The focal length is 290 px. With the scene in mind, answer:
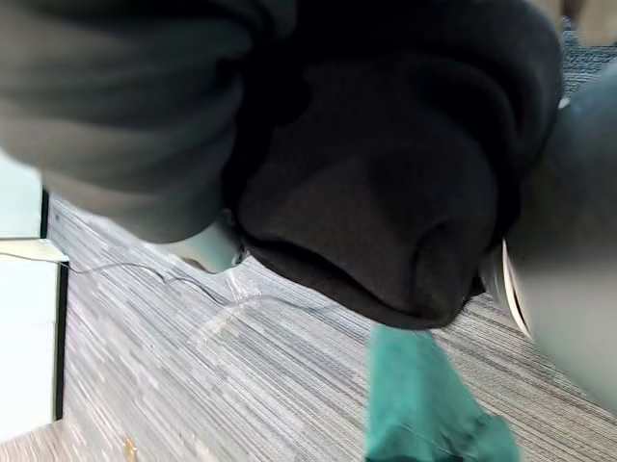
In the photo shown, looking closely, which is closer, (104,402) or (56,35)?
(56,35)

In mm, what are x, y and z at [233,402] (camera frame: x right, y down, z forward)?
(-195, 469, 848)

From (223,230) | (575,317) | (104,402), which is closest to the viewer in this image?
(223,230)

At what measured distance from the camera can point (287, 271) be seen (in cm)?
10.3

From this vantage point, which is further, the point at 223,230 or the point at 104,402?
the point at 104,402

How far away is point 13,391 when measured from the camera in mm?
1386

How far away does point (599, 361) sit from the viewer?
0.132 meters

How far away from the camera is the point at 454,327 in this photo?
53.3 centimetres

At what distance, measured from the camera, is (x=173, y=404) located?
0.999 m

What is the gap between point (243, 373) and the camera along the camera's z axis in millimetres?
827

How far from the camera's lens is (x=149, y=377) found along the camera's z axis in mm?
1073

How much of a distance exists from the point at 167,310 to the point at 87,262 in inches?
25.77

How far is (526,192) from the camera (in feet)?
0.492

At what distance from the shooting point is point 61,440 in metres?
1.524

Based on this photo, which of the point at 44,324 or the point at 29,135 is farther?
the point at 44,324

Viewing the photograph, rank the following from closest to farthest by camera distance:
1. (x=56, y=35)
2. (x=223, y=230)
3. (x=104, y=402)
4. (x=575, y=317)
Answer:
1. (x=56, y=35)
2. (x=223, y=230)
3. (x=575, y=317)
4. (x=104, y=402)

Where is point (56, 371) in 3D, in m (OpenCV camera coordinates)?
(-1.275, 0.674, 1.506)

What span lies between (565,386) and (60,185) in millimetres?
643

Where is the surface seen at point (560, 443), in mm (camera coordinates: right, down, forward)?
(405, 314, 442)

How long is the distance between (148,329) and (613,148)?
124.1 cm

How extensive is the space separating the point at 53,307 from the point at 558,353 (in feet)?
6.362

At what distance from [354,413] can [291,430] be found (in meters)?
0.195

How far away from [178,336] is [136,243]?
0.418 m
